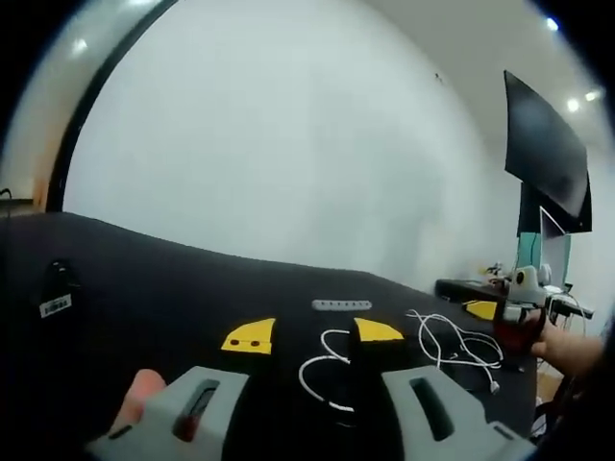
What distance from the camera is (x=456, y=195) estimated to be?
1.143 m

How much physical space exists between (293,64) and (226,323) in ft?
2.563

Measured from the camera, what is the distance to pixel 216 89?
17.87 inches

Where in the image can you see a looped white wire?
[322, 370]

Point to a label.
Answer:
(56, 306)

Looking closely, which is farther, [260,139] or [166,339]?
[260,139]

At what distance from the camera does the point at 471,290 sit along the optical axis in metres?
0.912

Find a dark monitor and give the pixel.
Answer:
(546,154)

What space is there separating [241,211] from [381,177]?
56.4 centimetres

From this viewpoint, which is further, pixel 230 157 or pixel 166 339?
pixel 230 157

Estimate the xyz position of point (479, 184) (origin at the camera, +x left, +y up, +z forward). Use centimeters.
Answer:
(-158.3, 43.0, 141.4)

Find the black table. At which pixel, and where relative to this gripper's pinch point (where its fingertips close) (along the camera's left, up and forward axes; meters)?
[144,288], offset (0.206, -0.022, 0.057)

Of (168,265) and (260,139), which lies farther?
(260,139)

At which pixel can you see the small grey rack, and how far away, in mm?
(340,305), 332 mm

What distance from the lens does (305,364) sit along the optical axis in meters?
0.155

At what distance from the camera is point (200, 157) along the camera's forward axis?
474 mm

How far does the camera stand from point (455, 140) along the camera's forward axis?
3.680ft

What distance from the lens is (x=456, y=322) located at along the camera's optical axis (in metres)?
0.320

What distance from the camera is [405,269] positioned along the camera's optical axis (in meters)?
0.929

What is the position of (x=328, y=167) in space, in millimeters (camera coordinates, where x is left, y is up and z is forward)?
(-54, 212, 666)

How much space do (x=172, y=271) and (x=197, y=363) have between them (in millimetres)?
219

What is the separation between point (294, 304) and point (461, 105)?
210.0cm
